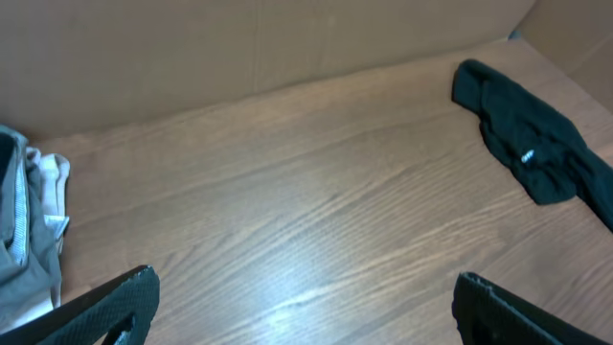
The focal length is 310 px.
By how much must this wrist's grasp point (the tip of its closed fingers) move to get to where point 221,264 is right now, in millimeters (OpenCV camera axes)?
(-119, 94, 339)

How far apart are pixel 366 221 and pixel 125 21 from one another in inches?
17.24

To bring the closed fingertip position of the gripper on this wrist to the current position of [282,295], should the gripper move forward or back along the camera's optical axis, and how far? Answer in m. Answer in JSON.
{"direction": "forward", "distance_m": 0.330}

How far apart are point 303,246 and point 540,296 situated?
384mm

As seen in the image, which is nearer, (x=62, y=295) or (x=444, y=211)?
(x=62, y=295)

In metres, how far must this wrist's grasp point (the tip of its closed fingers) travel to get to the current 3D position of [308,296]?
0.362

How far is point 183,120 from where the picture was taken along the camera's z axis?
0.551m

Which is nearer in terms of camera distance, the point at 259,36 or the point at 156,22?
the point at 156,22

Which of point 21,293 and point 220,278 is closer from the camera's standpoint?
point 21,293

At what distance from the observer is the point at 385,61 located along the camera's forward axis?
727 mm

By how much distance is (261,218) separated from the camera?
479mm

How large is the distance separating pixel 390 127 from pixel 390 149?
0.054 meters

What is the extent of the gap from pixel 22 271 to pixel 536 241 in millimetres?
731

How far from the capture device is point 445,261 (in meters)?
0.491

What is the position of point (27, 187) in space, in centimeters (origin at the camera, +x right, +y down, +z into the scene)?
(-34.3, 1.7, 37.6)

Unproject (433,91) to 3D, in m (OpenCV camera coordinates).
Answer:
(0.286, -0.186, 0.706)

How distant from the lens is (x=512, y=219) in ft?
1.814

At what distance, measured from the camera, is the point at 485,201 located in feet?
1.853

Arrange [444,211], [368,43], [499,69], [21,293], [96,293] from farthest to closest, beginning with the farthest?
[499,69] > [368,43] > [444,211] > [21,293] > [96,293]

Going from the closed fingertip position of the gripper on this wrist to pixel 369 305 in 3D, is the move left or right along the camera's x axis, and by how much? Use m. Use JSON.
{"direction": "right", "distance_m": 0.088}

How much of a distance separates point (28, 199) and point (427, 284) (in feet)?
1.773

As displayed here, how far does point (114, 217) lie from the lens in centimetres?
44.4

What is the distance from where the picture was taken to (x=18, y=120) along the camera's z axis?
43.6 cm

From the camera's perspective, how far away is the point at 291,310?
1.370 feet

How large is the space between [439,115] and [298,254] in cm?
43.6

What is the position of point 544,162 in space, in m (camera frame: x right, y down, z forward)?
(0.472, -0.022, 0.614)

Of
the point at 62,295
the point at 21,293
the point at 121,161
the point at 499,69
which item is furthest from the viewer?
the point at 499,69
